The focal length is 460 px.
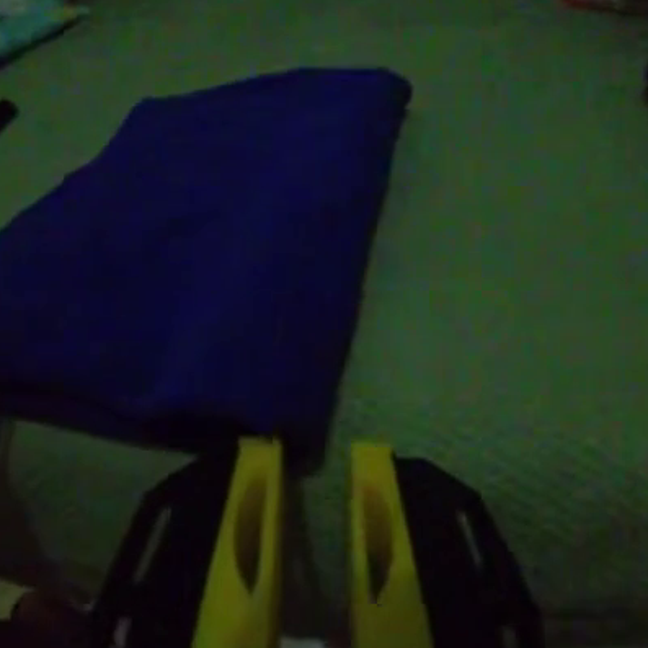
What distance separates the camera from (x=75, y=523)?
0.185 metres

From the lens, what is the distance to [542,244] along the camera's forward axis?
25.7 centimetres

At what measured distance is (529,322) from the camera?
0.726 feet

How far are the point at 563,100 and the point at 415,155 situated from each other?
0.211 meters

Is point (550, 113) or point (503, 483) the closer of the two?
point (503, 483)

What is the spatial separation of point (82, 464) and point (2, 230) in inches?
8.67

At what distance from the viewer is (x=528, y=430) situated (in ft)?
0.607

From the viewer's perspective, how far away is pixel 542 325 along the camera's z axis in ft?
0.720

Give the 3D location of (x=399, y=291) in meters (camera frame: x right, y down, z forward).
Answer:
(0.038, -0.018, 0.241)

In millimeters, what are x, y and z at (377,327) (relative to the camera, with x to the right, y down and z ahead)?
(26, 1, 226)

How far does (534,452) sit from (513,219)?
15.4 cm

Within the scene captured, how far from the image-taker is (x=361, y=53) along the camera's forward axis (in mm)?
492

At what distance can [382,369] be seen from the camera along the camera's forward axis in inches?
8.28

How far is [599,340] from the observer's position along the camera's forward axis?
0.211 meters

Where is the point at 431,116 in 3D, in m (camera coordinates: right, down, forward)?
(0.084, -0.172, 0.364)

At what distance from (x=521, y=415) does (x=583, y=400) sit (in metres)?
0.033

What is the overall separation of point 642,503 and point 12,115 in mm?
754

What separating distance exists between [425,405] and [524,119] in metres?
0.298

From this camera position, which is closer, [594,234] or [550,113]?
[594,234]

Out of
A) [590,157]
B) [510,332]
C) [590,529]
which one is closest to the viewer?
[590,529]

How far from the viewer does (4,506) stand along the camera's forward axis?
19.8cm

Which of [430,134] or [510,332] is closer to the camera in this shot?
[510,332]

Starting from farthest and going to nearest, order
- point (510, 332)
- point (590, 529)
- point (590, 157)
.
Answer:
point (590, 157)
point (510, 332)
point (590, 529)
